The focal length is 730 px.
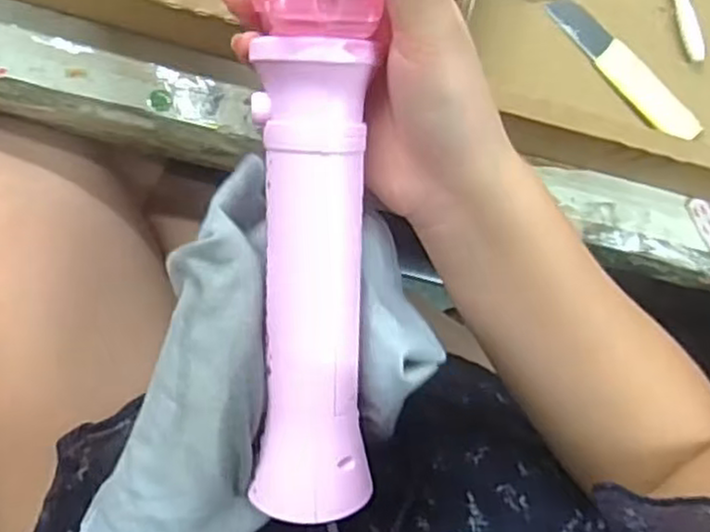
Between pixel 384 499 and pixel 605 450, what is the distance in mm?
112

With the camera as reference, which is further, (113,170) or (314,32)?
(113,170)

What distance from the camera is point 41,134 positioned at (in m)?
0.409

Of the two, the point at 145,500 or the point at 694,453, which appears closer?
the point at 145,500

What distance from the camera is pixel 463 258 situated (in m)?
0.298

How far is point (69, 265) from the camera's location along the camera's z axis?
380 mm

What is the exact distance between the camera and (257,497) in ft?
0.972

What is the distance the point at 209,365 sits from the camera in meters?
0.279

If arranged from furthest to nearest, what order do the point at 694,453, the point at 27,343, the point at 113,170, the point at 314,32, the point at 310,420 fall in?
the point at 113,170
the point at 27,343
the point at 694,453
the point at 310,420
the point at 314,32

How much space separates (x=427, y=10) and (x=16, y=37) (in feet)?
0.729

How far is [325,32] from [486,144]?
0.236 ft

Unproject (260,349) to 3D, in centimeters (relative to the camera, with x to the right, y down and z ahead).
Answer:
(-3.7, 3.2, 28.7)

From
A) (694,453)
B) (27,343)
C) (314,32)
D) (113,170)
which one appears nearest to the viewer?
(314,32)

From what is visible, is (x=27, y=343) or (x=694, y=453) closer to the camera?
(x=694, y=453)

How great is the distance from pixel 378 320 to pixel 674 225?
198 millimetres

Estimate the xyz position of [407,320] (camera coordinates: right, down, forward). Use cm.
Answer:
(2.2, 2.3, 31.2)

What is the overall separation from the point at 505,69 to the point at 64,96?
0.226 metres

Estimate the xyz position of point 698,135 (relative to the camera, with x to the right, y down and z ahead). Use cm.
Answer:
(18.6, -7.1, 39.2)

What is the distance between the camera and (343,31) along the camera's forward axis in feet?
0.809

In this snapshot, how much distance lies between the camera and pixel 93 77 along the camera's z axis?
1.168 ft

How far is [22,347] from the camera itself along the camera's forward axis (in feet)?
1.217

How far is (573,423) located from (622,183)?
0.458 ft

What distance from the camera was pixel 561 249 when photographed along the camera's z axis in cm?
29.6
